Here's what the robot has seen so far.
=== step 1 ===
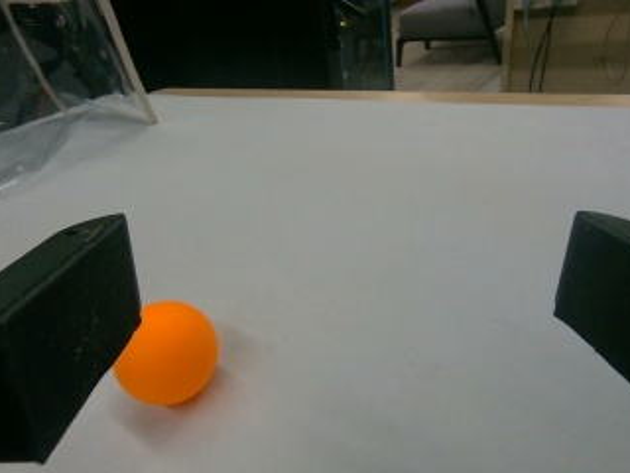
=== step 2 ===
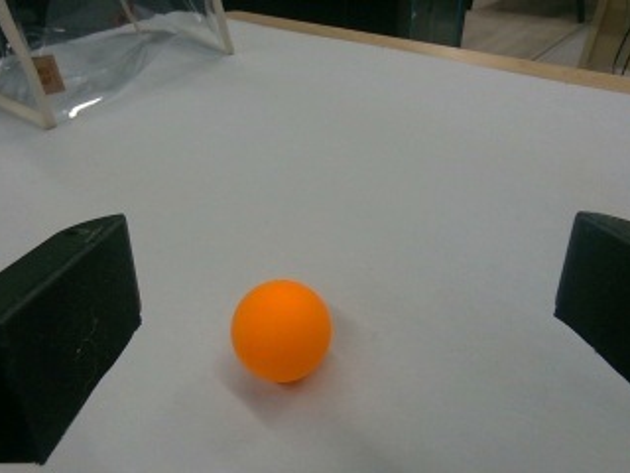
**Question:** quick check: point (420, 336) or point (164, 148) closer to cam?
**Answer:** Point (420, 336)

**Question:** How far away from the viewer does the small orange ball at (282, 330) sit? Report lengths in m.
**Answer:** 0.159 metres

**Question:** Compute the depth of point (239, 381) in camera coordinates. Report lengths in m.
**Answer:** 0.178 metres

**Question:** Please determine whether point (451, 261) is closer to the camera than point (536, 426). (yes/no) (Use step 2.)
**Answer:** No

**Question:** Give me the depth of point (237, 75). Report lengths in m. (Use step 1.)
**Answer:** 1.502 metres

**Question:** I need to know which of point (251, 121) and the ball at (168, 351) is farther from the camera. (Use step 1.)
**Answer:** Point (251, 121)

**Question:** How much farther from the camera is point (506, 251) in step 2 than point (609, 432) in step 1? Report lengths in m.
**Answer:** 0.091 metres

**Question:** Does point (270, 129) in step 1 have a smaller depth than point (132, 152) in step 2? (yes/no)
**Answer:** No

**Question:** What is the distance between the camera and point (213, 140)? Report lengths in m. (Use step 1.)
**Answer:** 0.442 metres

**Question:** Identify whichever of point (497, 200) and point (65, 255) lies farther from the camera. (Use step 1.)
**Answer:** Point (497, 200)

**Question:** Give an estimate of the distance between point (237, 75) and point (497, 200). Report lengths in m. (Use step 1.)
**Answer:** 1.410 metres

